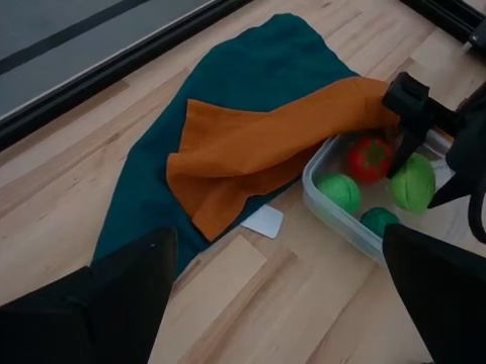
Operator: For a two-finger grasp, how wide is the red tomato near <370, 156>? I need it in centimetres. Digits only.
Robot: 4.9
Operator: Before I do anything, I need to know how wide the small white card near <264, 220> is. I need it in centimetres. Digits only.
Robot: 3.5
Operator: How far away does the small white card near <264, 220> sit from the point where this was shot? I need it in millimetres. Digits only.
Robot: 374
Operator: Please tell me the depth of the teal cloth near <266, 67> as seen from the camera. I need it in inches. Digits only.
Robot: 18.5
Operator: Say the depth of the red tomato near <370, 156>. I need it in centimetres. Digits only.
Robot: 37.8
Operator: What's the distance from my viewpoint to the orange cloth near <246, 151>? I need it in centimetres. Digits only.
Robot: 36.3
